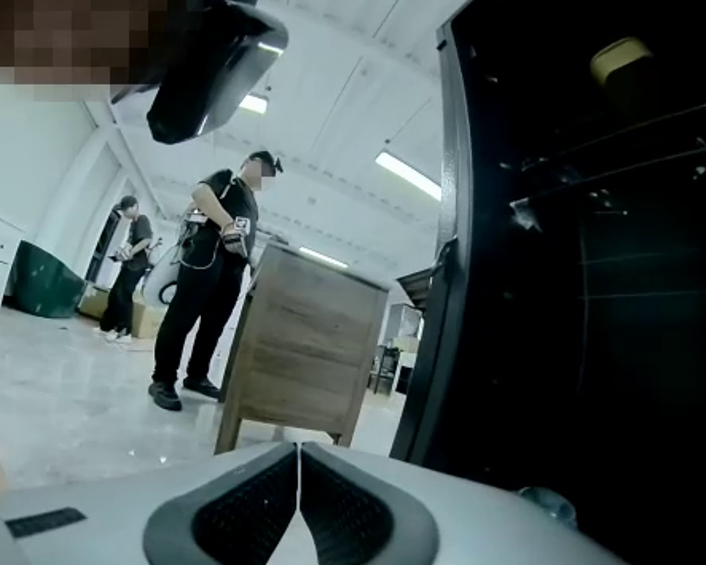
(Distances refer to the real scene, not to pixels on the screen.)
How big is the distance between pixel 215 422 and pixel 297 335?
2.120ft

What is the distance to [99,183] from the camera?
2.31 m

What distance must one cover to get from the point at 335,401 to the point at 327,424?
0.259 feet

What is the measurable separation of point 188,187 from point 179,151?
1.01m

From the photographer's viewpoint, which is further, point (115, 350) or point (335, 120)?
point (335, 120)

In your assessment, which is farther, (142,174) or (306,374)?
(142,174)

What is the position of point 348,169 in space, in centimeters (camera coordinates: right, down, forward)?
(-2.8, -155.3, 325.1)

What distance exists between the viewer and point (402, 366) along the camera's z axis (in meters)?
3.43

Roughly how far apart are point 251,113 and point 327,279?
2.66 metres

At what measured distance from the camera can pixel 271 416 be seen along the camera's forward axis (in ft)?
1.94

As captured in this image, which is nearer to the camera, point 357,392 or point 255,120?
point 357,392

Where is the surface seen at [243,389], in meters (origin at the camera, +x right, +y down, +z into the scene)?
(-0.295, 0.289, 0.563)

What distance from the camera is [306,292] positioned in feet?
2.30

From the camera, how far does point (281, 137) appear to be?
2703 millimetres

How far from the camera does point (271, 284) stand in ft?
2.13

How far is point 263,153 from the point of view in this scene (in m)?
1.39

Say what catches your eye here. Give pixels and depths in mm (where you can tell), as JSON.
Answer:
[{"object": "open black fridge", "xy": [622, 237]}, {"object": "wooden cabinet", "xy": [306, 342], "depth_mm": 681}]

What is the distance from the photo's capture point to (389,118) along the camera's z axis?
7.923 ft
